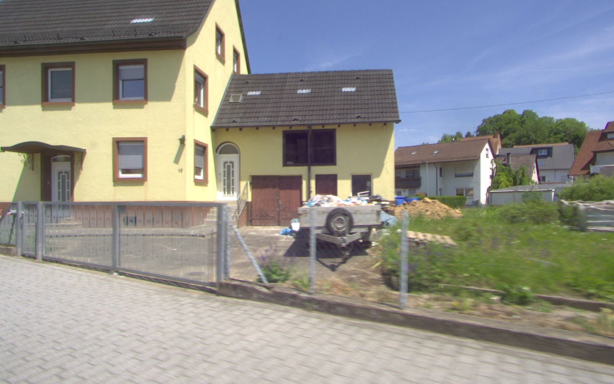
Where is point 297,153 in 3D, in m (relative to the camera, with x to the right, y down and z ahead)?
(-0.55, -2.15, 20.48)

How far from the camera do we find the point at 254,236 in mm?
11950

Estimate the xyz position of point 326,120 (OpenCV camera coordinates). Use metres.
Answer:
(0.84, -2.87, 14.91)

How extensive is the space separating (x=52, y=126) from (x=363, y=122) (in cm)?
1221

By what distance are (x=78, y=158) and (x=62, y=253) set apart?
760cm

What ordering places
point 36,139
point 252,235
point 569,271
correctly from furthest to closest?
point 36,139 > point 252,235 > point 569,271

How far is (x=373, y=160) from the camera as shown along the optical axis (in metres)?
15.0

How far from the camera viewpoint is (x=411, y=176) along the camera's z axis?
53.9 m

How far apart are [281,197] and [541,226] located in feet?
32.1

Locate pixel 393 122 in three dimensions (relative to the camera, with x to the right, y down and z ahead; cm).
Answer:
(354, -273, 1441)

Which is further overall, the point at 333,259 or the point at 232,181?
the point at 232,181

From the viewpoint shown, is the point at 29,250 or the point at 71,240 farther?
the point at 29,250

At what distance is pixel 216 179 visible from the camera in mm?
15884

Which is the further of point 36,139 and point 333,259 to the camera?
point 36,139

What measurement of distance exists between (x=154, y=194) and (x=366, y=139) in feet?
28.7

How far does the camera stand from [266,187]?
1571 cm

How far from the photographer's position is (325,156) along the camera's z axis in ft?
68.5

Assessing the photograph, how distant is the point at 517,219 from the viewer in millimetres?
10039

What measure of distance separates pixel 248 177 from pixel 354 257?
29.2 ft

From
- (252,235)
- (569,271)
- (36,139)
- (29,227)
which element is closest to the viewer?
(569,271)

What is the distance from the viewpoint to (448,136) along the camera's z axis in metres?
66.4

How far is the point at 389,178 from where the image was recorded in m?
14.9

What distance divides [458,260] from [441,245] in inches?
14.2
